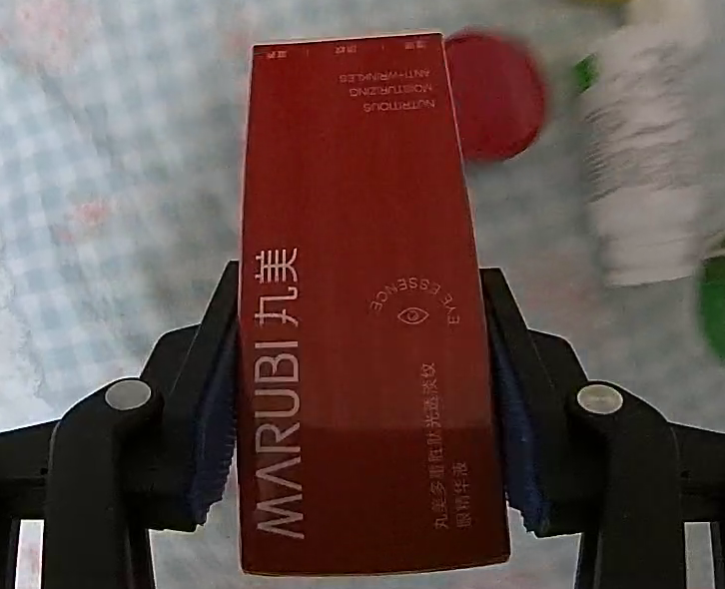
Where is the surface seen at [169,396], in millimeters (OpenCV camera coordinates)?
(-27, 16, 84)

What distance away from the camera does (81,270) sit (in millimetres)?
251

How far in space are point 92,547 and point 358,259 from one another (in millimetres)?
58

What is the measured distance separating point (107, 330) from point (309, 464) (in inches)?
7.73

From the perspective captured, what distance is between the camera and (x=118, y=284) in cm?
25.3

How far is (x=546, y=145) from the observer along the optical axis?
0.265m

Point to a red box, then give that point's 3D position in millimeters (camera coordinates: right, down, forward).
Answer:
[365, 304], at (1, 2, 93)

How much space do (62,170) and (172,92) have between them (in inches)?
2.45

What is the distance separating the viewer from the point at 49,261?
0.250 metres

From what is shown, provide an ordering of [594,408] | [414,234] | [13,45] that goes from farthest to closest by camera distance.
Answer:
[13,45]
[414,234]
[594,408]

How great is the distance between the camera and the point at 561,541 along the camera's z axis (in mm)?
269

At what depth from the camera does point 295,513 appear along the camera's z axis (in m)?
0.084

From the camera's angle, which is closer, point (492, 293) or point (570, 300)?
point (492, 293)

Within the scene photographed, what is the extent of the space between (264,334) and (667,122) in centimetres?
20.8

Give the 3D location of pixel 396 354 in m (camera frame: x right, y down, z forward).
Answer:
(0.005, 0.009, 0.091)

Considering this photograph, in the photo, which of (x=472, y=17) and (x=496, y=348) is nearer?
(x=496, y=348)

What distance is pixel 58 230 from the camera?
9.84 inches

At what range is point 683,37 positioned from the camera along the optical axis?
0.259m
